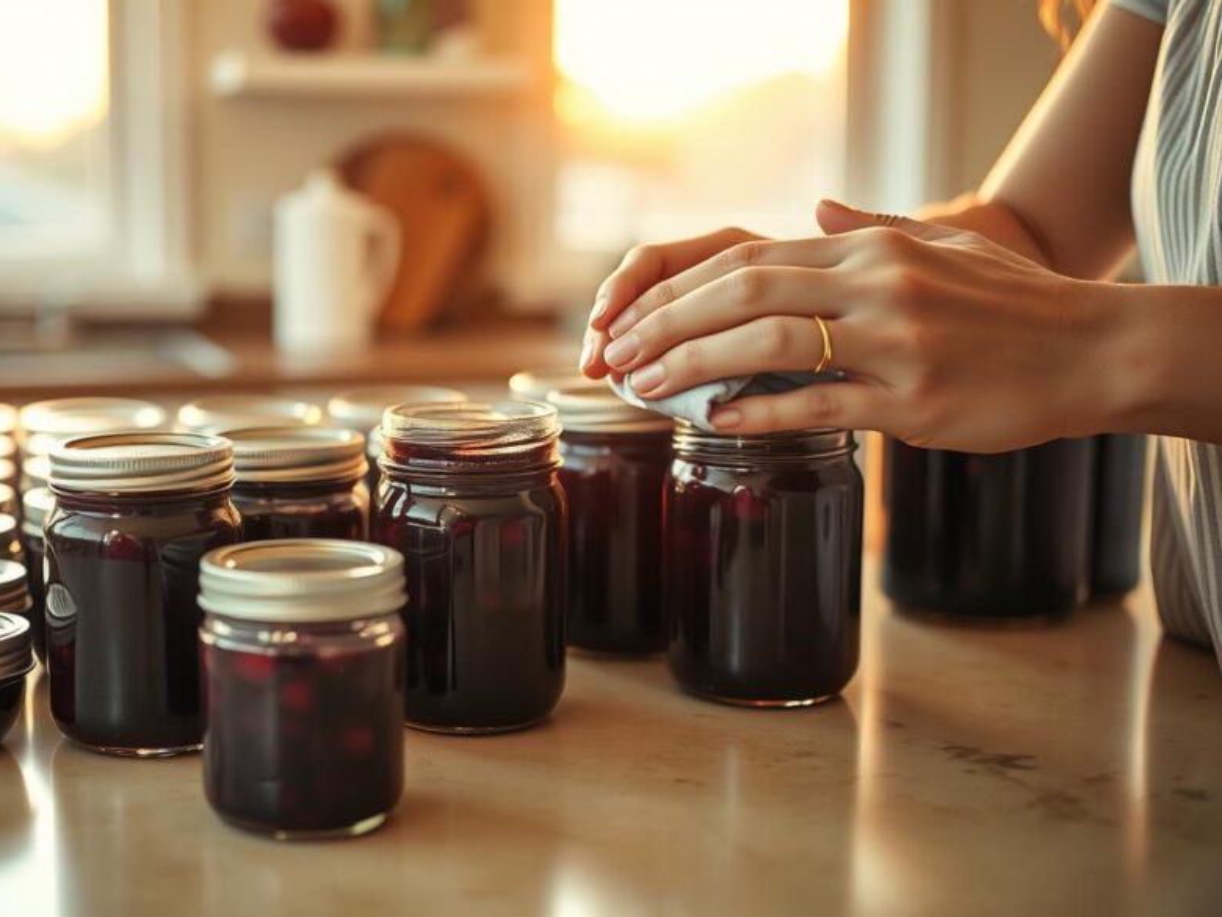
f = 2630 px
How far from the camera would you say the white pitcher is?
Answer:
2.71 meters
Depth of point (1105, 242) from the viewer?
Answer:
1.33 meters
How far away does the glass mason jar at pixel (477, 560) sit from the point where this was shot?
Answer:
1.05 meters
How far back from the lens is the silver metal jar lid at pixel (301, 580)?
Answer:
0.94 meters
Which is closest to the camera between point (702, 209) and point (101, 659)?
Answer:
point (101, 659)
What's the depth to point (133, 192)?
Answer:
2.89 meters
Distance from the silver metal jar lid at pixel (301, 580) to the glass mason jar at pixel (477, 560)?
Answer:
0.12 meters
